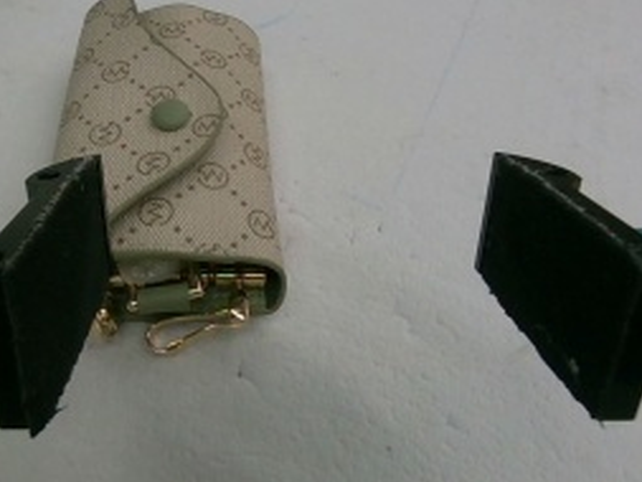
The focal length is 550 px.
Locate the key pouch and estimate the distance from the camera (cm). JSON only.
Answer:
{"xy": [173, 158], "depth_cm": 13.3}

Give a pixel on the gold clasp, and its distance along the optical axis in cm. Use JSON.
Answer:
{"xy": [189, 325], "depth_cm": 14.1}

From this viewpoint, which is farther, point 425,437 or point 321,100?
point 321,100

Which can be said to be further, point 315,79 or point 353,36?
point 353,36

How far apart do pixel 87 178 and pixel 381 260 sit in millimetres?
97

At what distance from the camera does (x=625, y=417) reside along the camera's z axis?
85 millimetres

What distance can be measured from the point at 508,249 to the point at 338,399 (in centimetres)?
6.0

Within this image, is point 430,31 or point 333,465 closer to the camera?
point 333,465

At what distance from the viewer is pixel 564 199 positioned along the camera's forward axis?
0.298ft

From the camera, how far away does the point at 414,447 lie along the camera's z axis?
0.451 feet

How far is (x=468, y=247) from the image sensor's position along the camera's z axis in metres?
0.178

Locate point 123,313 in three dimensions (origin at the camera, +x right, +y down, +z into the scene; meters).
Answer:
(-0.051, 0.018, 0.136)

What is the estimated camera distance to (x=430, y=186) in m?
0.190

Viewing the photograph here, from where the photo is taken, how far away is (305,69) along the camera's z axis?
0.214m

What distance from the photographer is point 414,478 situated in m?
0.133

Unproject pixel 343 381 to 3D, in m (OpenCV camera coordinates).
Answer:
(0.005, 0.036, 0.143)

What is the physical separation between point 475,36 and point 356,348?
167mm

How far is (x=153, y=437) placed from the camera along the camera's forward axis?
0.125 meters

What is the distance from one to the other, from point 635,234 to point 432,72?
161 millimetres
